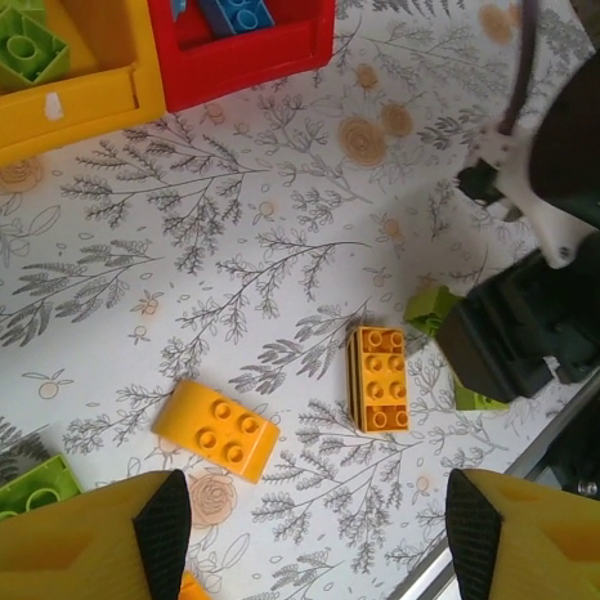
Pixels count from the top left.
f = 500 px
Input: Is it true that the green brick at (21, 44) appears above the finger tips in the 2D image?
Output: Yes.
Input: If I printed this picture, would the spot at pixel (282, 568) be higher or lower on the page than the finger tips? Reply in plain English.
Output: In the picture, the spot at pixel (282, 568) appears lower than the finger tips.
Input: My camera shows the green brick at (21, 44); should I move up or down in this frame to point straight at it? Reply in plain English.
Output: Up in the wrist-cam view.
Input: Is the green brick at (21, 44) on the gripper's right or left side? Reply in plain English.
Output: That's left.
